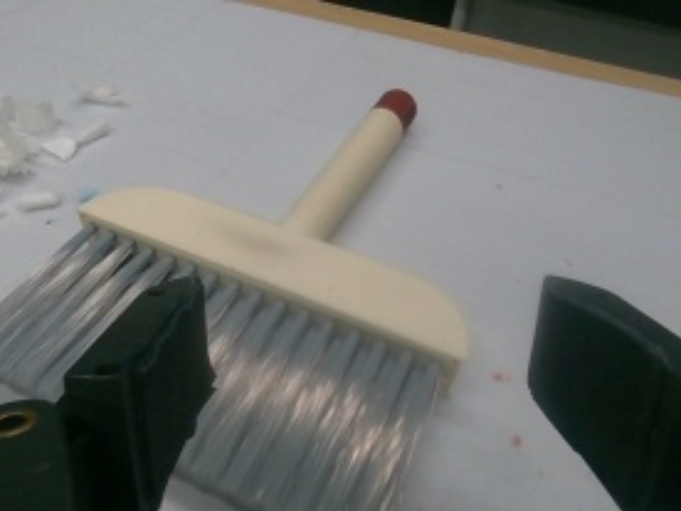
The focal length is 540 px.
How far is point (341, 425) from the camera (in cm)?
17.1
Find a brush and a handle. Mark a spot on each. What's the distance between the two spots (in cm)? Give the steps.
Brush: pixel (336, 336), depth: about 19.4 cm
Handle: pixel (344, 178), depth: about 25.7 cm
Difference in the image plane: about 7.1 cm
Depth difference = 25.7 - 19.4 = 6.3 cm
Total distance = sqrt(difference in the image plane^2 + depth difference^2) = sqrt(7.1^2 + 6.3^2) = 9.5 cm
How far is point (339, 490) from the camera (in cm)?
15.7
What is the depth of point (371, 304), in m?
0.193
